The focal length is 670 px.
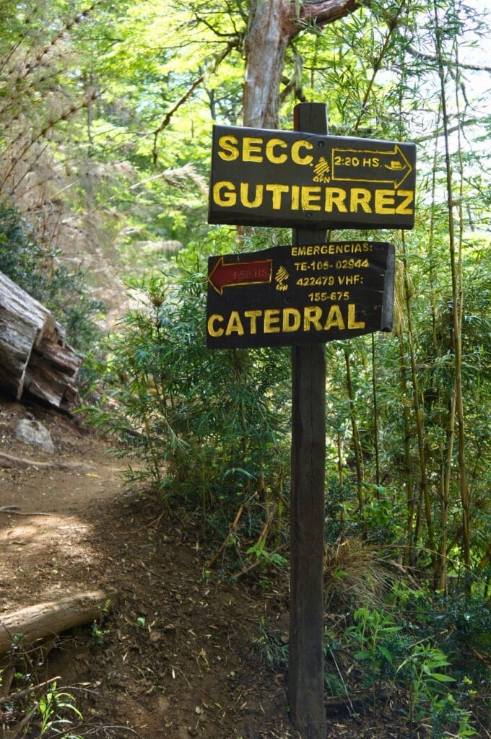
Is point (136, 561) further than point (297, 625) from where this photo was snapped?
Yes

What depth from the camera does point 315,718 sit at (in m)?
3.27

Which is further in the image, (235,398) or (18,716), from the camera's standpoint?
(235,398)

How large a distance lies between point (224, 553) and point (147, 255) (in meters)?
11.7

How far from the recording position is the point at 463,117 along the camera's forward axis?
4.41m

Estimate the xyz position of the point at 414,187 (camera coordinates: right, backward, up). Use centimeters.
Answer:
(81, -321, 87)

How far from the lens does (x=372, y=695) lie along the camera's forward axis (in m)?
3.58

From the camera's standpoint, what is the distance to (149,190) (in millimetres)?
14531

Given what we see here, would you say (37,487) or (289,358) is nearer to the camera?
(289,358)

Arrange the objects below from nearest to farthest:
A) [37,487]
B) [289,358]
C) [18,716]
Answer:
[18,716] < [289,358] < [37,487]

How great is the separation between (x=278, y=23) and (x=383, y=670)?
661 cm

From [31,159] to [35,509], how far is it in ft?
23.0

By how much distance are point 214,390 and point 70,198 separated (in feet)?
26.0

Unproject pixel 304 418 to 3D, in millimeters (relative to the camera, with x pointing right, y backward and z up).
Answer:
(284, -3238, -235)

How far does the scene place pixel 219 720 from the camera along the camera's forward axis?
3297 millimetres

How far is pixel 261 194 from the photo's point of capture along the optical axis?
309 centimetres

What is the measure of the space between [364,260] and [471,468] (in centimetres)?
224

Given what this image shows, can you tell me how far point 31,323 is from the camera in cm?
714

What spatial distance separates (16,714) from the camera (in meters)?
2.87

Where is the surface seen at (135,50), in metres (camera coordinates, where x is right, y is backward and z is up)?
(-1.53, -9.34, 4.43)

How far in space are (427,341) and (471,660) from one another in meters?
2.05

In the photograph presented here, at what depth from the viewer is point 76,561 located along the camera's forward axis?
3834mm

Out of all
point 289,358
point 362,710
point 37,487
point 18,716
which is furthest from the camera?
point 37,487
